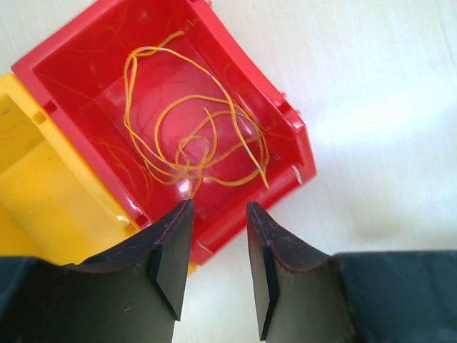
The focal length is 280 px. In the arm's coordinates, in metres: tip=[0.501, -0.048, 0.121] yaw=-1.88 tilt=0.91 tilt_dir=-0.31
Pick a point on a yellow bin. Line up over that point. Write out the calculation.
Yellow bin: pixel (43, 179)
Where the gripper would land: (224, 196)
Error right in the picture ≈ -0.160 m
Error up in the picture ≈ 0.017 m
Picture right, in the arm's axes = (cos(yaw), sin(yaw)) = (cos(-1.88), sin(-1.88)) = (-0.304, -0.953)
Picture up, in the arm's axes = (-sin(yaw), cos(yaw)) = (0.953, -0.304)
Move = error right × picture right + error up × picture up = -0.160 × (-0.304, -0.953) + 0.017 × (0.953, -0.304) = (0.065, 0.147) m
Goal = tip + move = (0.501, -0.048) + (0.065, 0.147) = (0.566, 0.099) m
Length of the move = √(0.065² + 0.147²) = 0.161 m
Lined up before moving (within 0.02 m)? 0.161 ≥ 0.02, so no
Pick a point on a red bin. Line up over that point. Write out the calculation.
Red bin: pixel (286, 121)
Where the gripper would land: (224, 196)
Error right in the picture ≈ 0.043 m
Error up in the picture ≈ 0.050 m
Picture right, in the arm's axes = (cos(yaw), sin(yaw)) = (cos(-1.88), sin(-1.88)) = (-0.304, -0.953)
Picture up, in the arm's axes = (-sin(yaw), cos(yaw)) = (0.953, -0.304)
Move = error right × picture right + error up × picture up = 0.043 × (-0.304, -0.953) + 0.050 × (0.953, -0.304) = (0.035, -0.056) m
Goal = tip + move = (0.501, -0.048) + (0.035, -0.056) = (0.536, -0.104) m
Length of the move = √(0.035² + (-0.056)²) = 0.066 m
Lined up before moving (within 0.02 m)? 0.066 ≥ 0.02, so no
